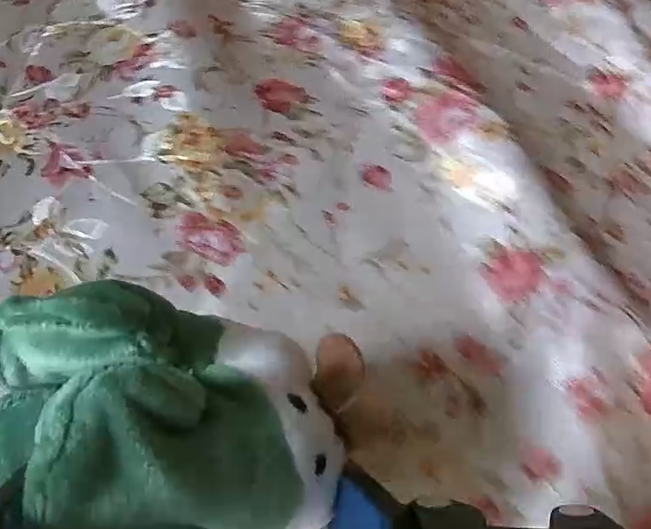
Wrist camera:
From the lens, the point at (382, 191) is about 26 centimeters away.
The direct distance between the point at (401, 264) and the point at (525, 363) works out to 6 centimeters.
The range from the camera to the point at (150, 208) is 23 centimeters.
